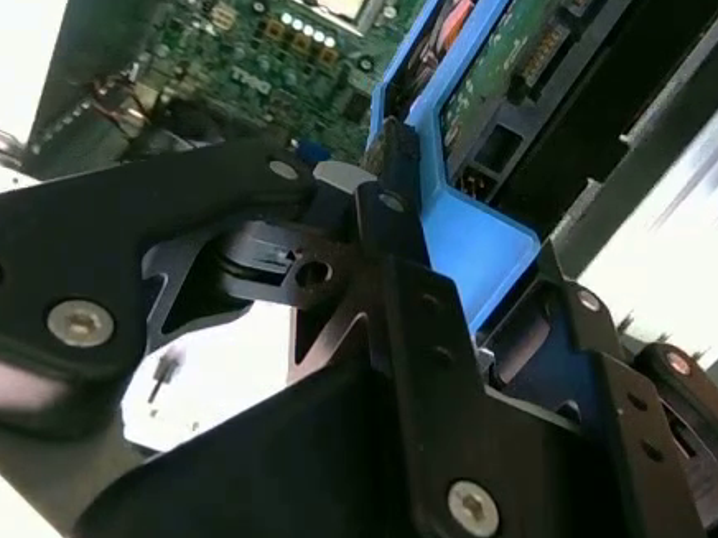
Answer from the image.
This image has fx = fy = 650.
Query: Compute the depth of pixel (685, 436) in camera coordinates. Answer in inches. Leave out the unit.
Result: 4.1
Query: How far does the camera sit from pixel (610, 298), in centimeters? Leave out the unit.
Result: 52.6
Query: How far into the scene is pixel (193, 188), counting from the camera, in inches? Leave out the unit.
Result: 3.7
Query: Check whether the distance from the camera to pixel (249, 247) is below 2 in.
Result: No
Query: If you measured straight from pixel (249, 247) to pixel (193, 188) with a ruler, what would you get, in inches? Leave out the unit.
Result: 0.5
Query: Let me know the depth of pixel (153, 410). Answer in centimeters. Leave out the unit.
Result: 62.9
